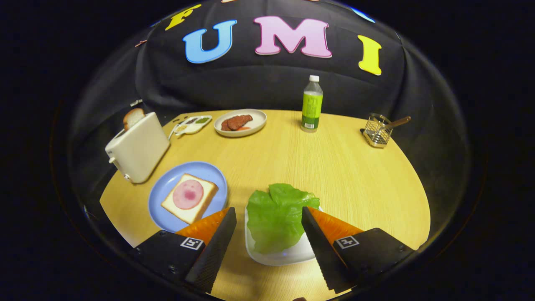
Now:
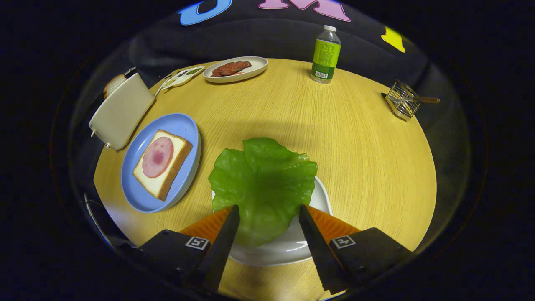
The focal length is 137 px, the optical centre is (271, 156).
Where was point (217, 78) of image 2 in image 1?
[227, 132]
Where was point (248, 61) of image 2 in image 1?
[250, 115]
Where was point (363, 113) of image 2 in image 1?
[344, 153]
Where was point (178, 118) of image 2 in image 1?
[202, 166]
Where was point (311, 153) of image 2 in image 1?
[306, 189]
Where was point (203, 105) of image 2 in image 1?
[220, 156]
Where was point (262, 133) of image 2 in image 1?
[270, 178]
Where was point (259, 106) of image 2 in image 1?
[265, 158]
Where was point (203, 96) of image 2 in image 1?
[217, 148]
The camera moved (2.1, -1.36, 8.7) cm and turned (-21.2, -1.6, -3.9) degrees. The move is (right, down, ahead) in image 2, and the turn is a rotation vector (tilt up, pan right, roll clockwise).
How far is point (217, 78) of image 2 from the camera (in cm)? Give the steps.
Match in image 1: (227, 132)
Lens distortion: too large to triangulate
Estimated depth ≈ 27.8 cm
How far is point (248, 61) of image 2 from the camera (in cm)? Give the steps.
Match in image 1: (250, 115)
Lens distortion: too large to triangulate
Estimated depth ≈ 36.9 cm
